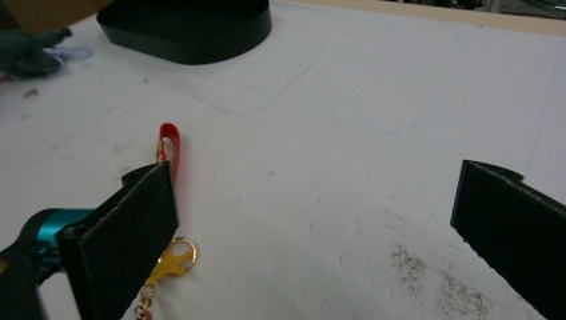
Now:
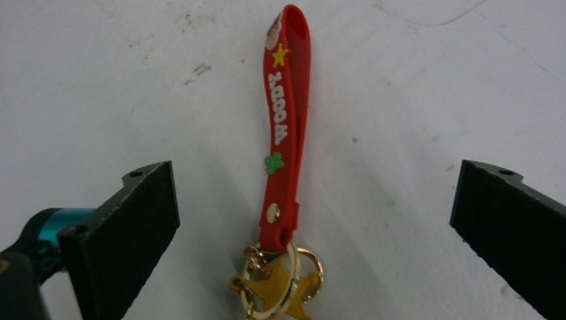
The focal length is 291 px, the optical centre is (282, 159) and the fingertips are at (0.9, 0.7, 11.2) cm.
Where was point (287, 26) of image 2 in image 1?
[168, 134]
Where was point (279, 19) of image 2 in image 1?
[159, 130]
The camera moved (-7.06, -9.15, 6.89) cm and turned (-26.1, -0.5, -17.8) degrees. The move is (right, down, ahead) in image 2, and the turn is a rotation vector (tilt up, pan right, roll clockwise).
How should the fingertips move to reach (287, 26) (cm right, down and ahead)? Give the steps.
Match in image 1: (168, 134)
Lens distortion: small
Corrected for the turn = (168, 134) rotated by (26.1, 0.5, 17.8) degrees = (188, -57)
Shift in x = 188 - 287 = -99 px
Pixels from centre = 188 - 282 = -94 px
Depth = (focal length * move right - pixels from centre * move ahead) / shift = (291 * (-7.06) - (-94) * 6.89) / (-99) = (-2054.46 - (-647.66)) / (-99) = -1406.8 / (-99) = 14.2 cm
Right of the camera = (x - centre x) * depth / focal length = (287 - 282) * 14.2 / 291 = 0.2 cm
Down from the camera = (y - centre y) * depth / focal length = (26 - 159) * 14.2 / 291 = -6.5 cm
From the fingertips = (right, down, depth) - fingertips = (0.2, -6.5, 14.2) - (0.9, 0.7, 11.2) = (-0.7, -7.2, 3.0) cm
Between the fingers? no
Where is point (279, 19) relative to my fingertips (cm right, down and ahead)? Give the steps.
Match in image 1: (159, 130)
Lens distortion: small
Corrected for the turn = (159, 130) rotated by (26.1, 0.5, 17.8) degrees = (178, -66)
Shift in x = 178 - 279 = -101 px
Pixels from centre = 178 - 282 = -104 px
Depth = (focal length * move right - pixels from centre * move ahead) / shift = (291 * (-7.06) - (-104) * 6.89) / (-101) = (-2054.46 - (-716.56)) / (-101) = -1337.9 / (-101) = 13.2 cm
Right of the camera = (x - centre x) * depth / focal length = (279 - 282) * 13.2 / 291 = -0.1 cm
Down from the camera = (y - centre y) * depth / focal length = (19 - 159) * 13.2 / 291 = -6.4 cm
From the fingertips = (right, down, depth) - fingertips = (-0.1, -6.4, 13.2) - (0.9, 0.7, 11.2) = (-1.0, -7.1, 2.0) cm
Between the fingers? no
